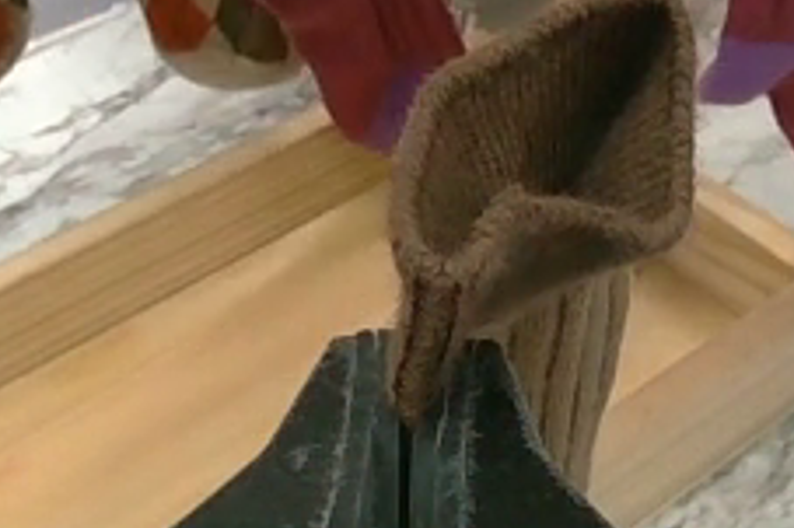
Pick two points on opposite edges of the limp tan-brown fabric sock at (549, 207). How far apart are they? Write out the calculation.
True size ≈ 2.8 cm
Endpoints: (399, 151), (664, 251)
Apparent size = sqrt((664 - 399)^2 + (251 - 151)^2) = 283 px
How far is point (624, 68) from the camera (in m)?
0.15
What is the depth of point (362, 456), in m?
0.11
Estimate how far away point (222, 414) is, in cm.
54.7
